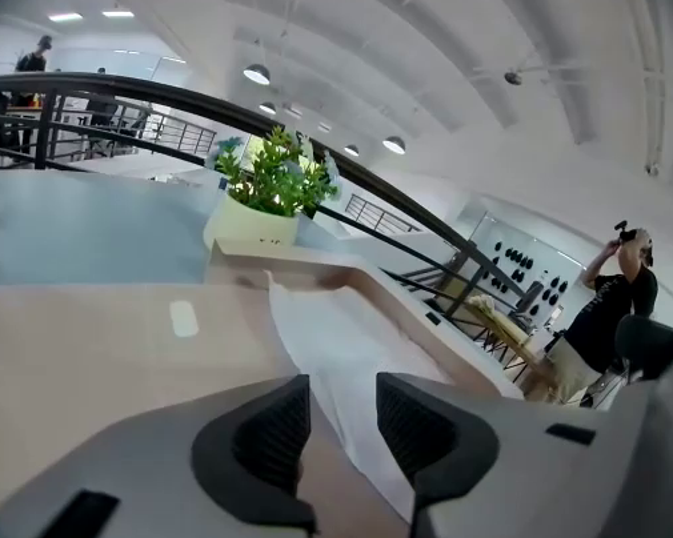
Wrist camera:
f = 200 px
Of the sheet near (345, 340) and point (500, 322), nearest the camera position is the sheet near (345, 340).
Between point (481, 167) and point (255, 231), the one closer to the camera is point (255, 231).
Point (437, 163) appears at a camera distance of 4240 millimetres.
The camera is separated from point (493, 123) by 2910 millimetres.
Along the camera's viewing axis, point (328, 267) is 257 millimetres out.
Point (232, 344) sits 145 millimetres from the camera.
